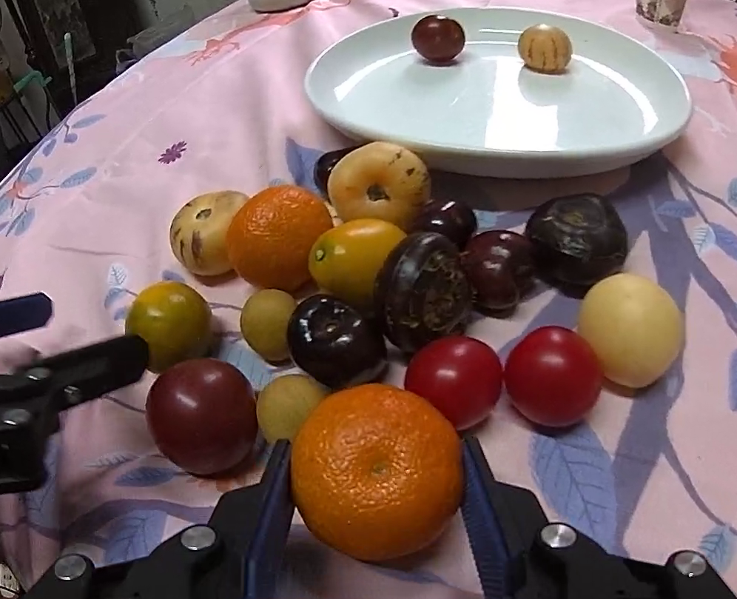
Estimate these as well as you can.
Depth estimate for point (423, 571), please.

11.1 centimetres

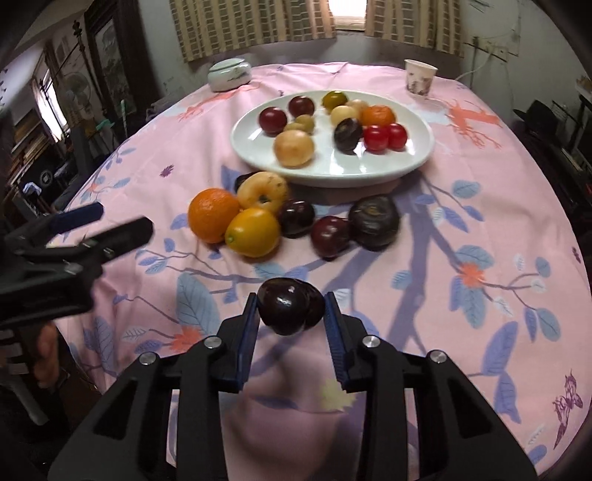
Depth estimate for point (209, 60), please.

101.6 centimetres

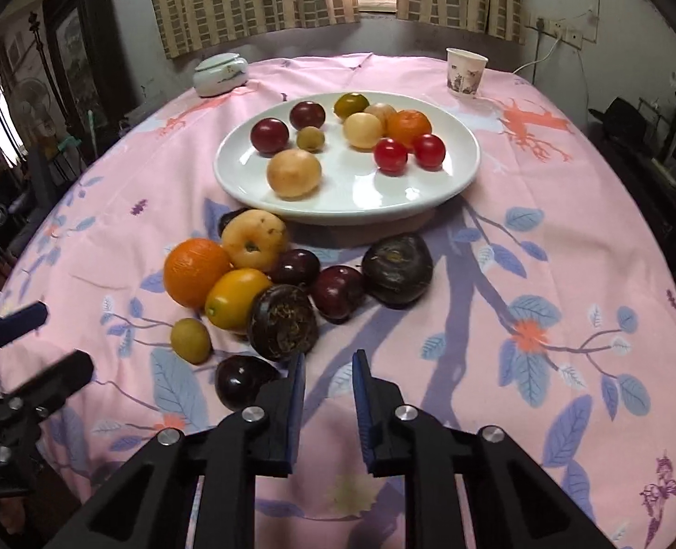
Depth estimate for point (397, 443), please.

6.8 centimetres

